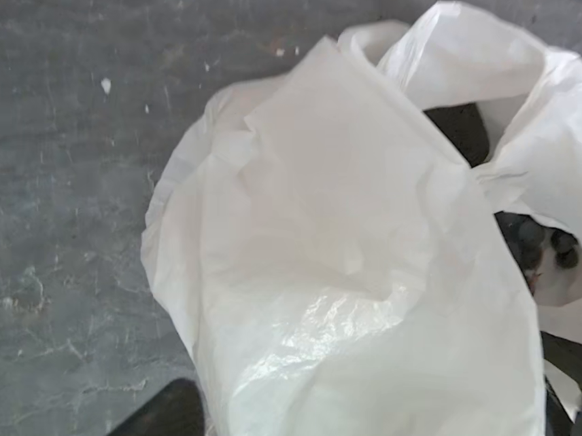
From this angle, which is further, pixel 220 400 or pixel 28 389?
pixel 28 389

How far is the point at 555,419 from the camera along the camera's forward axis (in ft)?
0.673

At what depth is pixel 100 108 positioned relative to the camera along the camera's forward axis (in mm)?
389

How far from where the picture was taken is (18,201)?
37.7 cm

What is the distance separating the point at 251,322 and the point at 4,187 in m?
0.247

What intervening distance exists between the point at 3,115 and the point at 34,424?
0.195 meters

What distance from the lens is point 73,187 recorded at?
0.377 m

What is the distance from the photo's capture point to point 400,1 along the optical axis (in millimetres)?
407

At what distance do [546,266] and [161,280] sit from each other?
0.925 ft

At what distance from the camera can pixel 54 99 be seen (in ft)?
1.283

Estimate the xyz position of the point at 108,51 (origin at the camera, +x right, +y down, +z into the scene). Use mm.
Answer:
(-135, -124, 398)

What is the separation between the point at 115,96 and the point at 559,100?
32.4 centimetres

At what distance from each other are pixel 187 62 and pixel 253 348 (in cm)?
25.9

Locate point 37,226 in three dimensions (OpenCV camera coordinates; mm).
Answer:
(-160, 1, 373)

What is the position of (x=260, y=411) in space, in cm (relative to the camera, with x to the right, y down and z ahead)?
(-0.9, 7.2, 20.9)

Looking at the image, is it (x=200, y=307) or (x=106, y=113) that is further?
(x=106, y=113)

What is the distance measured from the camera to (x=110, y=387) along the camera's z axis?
351 millimetres

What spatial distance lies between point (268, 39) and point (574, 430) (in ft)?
1.135

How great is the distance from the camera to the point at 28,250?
1.213 feet

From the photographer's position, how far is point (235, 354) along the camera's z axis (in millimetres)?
212
